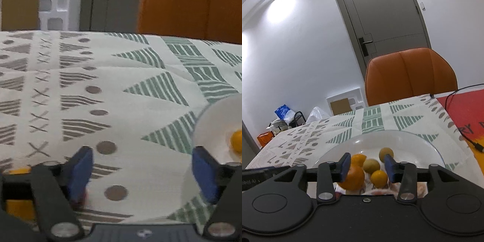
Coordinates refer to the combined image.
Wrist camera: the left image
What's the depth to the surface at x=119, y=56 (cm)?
38

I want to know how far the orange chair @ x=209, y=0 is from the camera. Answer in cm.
68

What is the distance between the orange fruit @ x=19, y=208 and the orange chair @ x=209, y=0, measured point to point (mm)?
729

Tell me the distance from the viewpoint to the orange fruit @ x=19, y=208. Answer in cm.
17

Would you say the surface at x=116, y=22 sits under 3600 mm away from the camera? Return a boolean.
True

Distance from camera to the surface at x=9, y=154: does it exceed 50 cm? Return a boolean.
False

